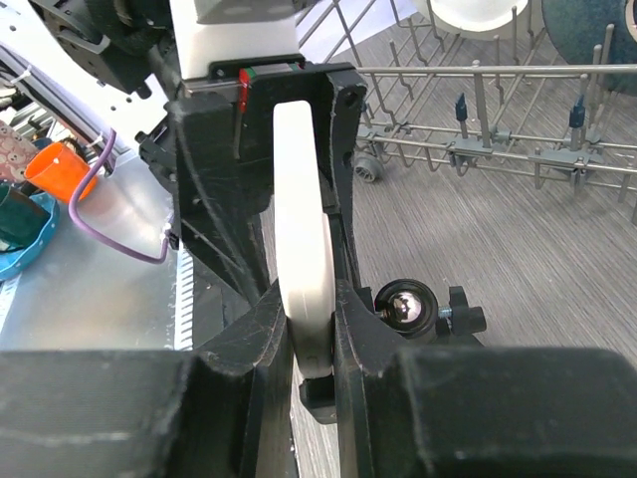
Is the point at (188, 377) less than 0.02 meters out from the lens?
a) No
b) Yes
a
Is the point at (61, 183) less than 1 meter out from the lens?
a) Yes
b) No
a
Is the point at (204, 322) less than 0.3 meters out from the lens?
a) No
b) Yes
a
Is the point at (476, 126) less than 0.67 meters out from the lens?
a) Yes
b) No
a
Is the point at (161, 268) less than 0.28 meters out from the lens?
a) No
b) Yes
a
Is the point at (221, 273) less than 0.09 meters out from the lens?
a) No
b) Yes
a
